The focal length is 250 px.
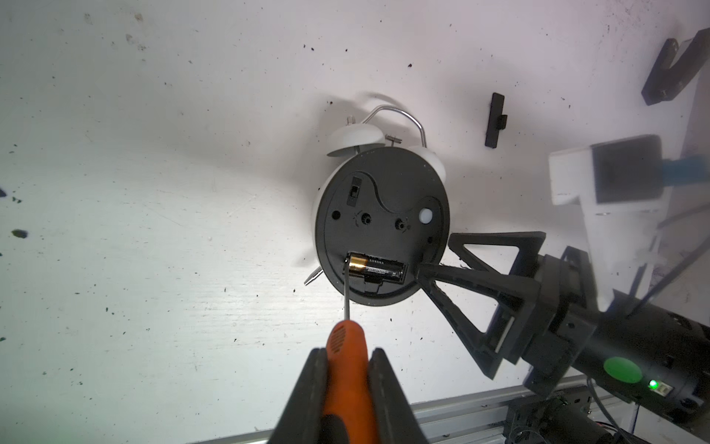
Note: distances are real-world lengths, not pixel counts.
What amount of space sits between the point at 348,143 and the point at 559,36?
0.323m

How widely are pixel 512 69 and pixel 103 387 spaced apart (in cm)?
47.8

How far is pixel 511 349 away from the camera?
156 mm

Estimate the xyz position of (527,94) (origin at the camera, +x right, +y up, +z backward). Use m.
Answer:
(0.217, 0.143, -0.303)

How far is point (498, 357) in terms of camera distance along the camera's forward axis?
0.528ft

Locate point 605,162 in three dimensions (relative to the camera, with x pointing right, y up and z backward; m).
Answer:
(0.145, 0.030, -0.141)

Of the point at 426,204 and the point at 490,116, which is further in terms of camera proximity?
the point at 490,116

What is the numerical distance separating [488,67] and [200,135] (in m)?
0.298

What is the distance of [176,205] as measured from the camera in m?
0.187

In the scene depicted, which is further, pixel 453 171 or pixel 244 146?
pixel 453 171

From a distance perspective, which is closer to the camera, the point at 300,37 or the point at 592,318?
the point at 592,318

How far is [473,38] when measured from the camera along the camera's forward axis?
26.5cm

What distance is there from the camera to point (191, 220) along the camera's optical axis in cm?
19.2

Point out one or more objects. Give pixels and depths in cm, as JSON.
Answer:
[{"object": "screwdriver", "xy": [346, 369], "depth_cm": 7.4}, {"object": "tabletop", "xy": [154, 192], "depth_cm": 18.1}, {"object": "battery", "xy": [378, 269], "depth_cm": 19.9}]

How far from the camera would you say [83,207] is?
0.168 m

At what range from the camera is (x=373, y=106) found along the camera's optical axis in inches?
9.18

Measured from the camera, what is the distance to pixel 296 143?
0.696ft

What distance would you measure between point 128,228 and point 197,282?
59 millimetres
